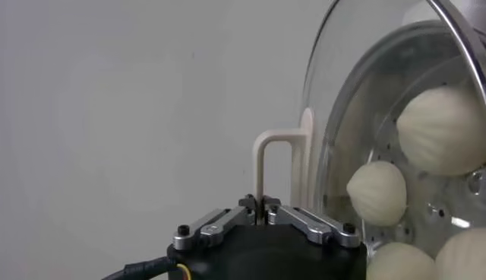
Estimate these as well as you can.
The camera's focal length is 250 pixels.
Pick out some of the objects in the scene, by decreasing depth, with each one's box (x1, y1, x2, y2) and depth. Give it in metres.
1. white steamed bun: [347, 161, 406, 226], 0.281 m
2. white steamed bun: [397, 86, 486, 176], 0.195 m

